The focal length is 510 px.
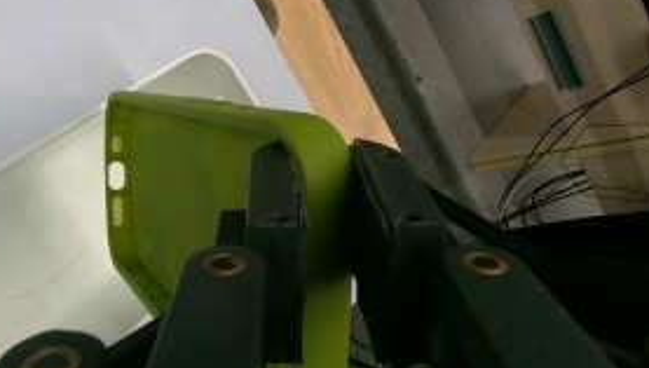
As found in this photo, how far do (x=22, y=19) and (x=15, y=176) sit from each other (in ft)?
0.32

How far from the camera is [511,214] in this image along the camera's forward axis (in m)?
1.66

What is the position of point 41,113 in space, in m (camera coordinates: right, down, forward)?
(-0.172, -0.042, 0.293)

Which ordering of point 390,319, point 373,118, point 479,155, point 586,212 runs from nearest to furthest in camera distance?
point 390,319 < point 373,118 < point 586,212 < point 479,155

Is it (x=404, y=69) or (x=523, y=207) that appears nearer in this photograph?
(x=404, y=69)

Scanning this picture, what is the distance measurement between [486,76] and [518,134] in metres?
0.27

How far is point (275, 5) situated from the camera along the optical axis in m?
0.45

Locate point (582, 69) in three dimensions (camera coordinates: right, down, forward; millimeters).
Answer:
(645, -292, 1326)

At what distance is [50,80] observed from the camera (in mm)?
298

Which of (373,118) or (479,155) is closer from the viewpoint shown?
(373,118)

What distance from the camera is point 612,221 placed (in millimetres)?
1167

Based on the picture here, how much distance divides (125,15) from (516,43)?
191.0 cm

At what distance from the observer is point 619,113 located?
4.343ft

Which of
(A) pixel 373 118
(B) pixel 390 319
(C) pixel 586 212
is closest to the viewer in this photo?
(B) pixel 390 319

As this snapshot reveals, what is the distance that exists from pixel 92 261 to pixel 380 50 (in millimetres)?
1275

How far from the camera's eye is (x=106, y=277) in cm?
30.8

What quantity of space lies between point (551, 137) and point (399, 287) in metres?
1.51

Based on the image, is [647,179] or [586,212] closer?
[647,179]

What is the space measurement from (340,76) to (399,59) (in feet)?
3.51

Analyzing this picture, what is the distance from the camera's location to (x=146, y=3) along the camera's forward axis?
0.35 meters

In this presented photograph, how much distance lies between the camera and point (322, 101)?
1.554ft

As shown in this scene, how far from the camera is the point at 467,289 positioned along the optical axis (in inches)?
2.67

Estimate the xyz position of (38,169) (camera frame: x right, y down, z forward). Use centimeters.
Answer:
(-17.0, -0.8, 28.7)
